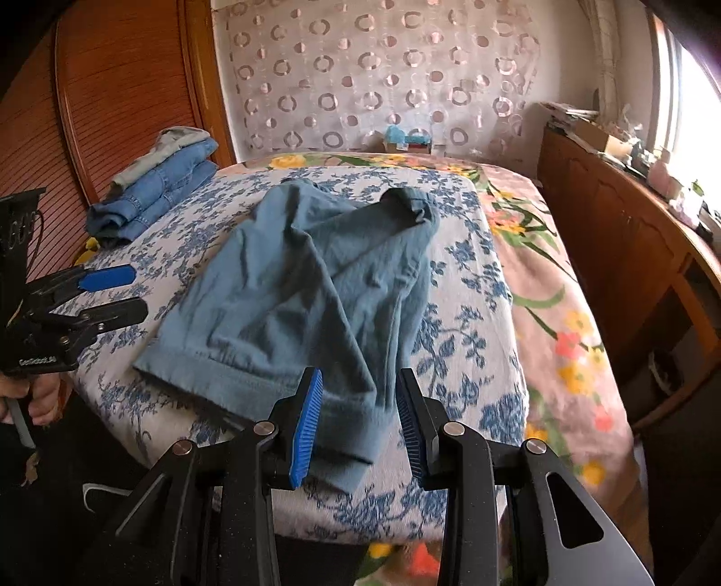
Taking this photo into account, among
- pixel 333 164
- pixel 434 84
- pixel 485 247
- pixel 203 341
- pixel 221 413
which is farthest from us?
pixel 434 84

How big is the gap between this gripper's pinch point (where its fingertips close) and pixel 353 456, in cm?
3.8

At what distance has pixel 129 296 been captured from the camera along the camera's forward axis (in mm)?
245

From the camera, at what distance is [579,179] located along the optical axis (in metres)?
1.04

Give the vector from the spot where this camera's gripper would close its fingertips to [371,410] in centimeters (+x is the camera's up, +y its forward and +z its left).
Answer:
(-1.7, 1.6, -0.6)

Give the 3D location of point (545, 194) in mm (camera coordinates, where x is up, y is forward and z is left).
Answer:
(770, 1440, -1246)

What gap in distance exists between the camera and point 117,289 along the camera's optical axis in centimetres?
25.6

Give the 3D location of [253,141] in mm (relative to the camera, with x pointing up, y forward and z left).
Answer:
(1370, 1861, 833)

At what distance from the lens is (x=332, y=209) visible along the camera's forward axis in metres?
0.28

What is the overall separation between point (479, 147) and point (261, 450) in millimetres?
2070

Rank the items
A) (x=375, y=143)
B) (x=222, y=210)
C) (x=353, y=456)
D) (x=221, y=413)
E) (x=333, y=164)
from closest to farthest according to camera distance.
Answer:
(x=353, y=456) < (x=221, y=413) < (x=222, y=210) < (x=333, y=164) < (x=375, y=143)

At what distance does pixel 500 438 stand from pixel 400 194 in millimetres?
230

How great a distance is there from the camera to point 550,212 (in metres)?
1.40

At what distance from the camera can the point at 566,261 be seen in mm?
611

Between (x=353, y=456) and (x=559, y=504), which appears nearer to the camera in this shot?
(x=559, y=504)

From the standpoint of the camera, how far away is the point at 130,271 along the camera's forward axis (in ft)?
0.66

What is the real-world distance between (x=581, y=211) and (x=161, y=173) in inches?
67.40

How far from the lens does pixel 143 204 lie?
1.108 feet

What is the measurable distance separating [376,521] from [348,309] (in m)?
0.14

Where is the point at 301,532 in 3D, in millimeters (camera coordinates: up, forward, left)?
(-118, 114, 30)

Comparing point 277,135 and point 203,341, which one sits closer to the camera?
point 203,341

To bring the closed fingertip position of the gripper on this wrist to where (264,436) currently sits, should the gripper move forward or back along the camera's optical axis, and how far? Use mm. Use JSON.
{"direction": "back", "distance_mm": 57}

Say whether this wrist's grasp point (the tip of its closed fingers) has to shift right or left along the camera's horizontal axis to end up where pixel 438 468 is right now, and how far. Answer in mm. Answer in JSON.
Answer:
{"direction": "right", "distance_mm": 21}

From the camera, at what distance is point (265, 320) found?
0.651 ft

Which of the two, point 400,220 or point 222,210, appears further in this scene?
point 222,210

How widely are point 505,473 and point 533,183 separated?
205.0 centimetres

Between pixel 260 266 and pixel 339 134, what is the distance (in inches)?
76.77
